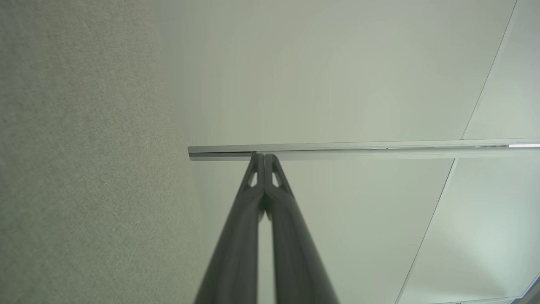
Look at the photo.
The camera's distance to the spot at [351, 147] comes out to 724 mm.
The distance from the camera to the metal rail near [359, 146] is 720 mm.
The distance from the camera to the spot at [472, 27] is 562 mm.
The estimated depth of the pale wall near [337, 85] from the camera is 642 mm.
